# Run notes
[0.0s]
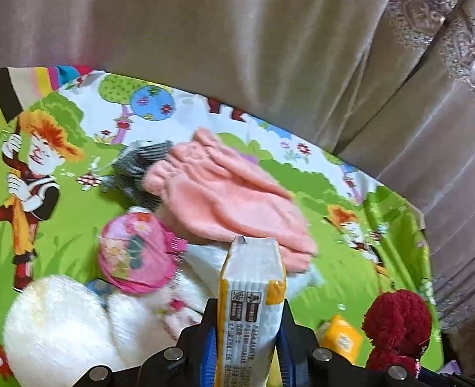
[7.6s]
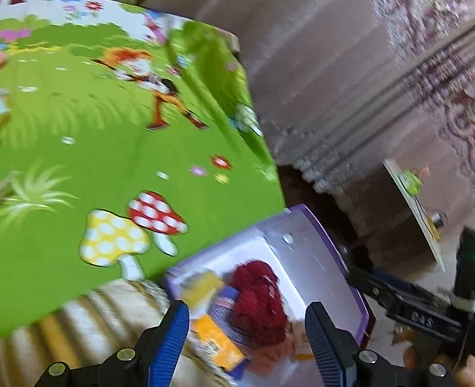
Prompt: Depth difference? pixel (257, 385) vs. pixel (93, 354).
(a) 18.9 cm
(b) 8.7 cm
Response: (a) 18.9 cm

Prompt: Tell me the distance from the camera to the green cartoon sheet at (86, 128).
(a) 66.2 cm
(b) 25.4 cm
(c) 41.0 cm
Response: (b) 25.4 cm

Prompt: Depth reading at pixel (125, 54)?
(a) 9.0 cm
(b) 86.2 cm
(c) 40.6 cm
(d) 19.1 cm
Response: (c) 40.6 cm

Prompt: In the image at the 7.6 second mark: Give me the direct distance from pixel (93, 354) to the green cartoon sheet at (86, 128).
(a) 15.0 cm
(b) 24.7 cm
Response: (b) 24.7 cm

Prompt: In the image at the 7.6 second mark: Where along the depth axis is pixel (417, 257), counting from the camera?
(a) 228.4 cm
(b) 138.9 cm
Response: (b) 138.9 cm

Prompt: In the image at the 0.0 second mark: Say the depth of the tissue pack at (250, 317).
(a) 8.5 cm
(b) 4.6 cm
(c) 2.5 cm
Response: (a) 8.5 cm

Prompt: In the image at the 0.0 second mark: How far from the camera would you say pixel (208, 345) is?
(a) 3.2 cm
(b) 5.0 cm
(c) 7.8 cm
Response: (c) 7.8 cm

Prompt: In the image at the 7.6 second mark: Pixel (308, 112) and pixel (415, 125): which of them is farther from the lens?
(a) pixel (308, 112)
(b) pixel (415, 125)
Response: (b) pixel (415, 125)

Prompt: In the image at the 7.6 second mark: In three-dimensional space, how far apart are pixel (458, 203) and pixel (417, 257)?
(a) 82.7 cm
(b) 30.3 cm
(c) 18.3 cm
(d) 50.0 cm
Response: (d) 50.0 cm

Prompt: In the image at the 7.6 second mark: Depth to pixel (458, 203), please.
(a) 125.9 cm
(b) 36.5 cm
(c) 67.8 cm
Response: (a) 125.9 cm

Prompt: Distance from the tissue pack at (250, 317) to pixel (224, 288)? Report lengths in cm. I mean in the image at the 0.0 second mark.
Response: 1.5 cm

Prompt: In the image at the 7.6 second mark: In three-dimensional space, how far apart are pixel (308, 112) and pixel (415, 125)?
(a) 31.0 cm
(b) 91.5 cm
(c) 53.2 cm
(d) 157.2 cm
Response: (b) 91.5 cm

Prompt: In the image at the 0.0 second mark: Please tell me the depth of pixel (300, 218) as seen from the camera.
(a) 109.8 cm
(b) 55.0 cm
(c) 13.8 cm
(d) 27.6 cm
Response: (d) 27.6 cm

